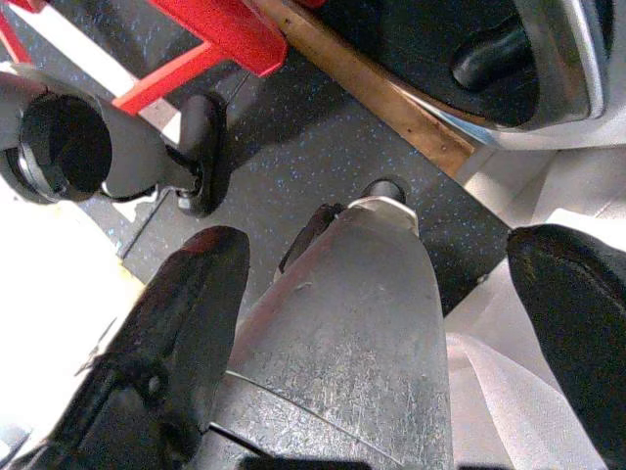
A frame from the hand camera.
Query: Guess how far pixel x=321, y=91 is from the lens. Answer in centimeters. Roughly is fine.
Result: Somewhere near 59cm.
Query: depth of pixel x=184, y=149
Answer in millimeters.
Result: Roughly 614mm from the viewpoint.
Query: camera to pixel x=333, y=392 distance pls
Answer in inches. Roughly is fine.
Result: 4in.
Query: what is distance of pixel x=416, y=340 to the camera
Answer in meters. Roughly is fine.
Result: Around 0.13m.
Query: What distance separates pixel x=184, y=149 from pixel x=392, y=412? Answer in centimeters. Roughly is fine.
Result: Looks like 59cm.
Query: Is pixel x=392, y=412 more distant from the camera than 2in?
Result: yes
